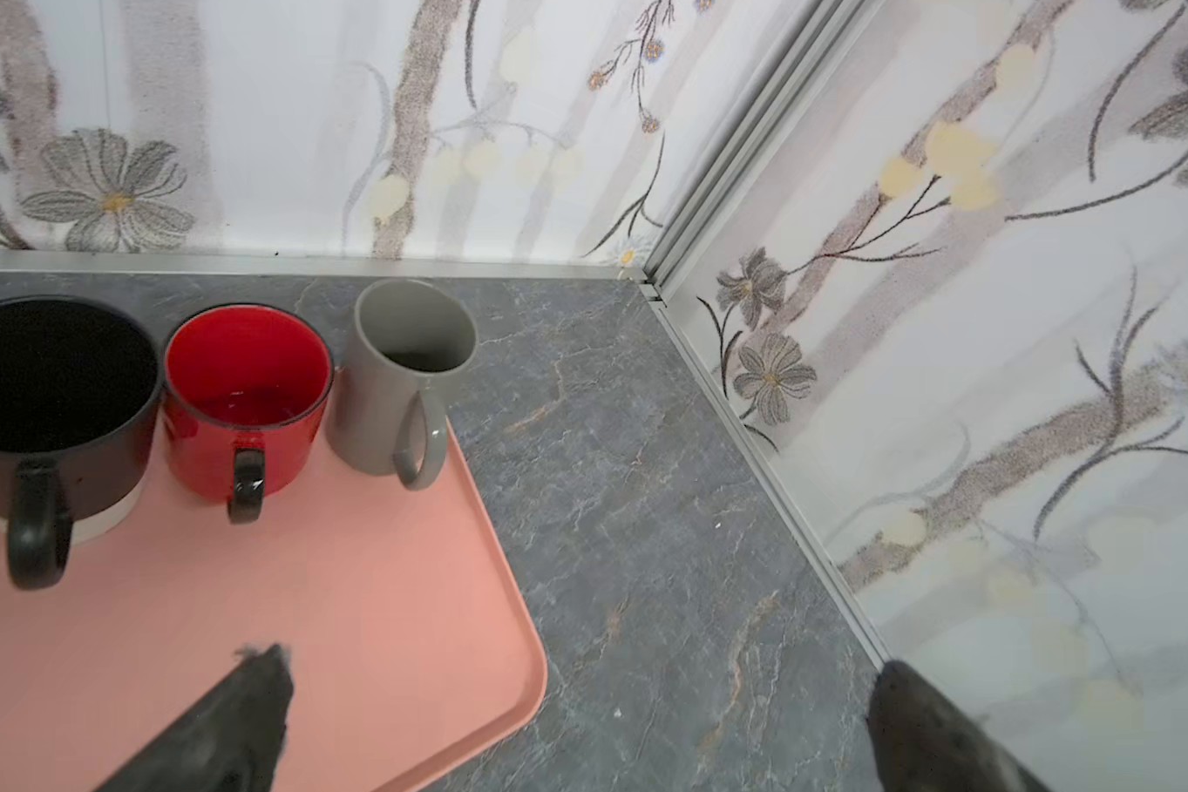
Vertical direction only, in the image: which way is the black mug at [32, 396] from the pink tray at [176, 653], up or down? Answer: Up
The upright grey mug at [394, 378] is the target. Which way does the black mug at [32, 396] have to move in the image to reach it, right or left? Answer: Right
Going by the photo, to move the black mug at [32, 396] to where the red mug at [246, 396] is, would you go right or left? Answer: Right
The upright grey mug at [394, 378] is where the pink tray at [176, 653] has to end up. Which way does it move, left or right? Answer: Right
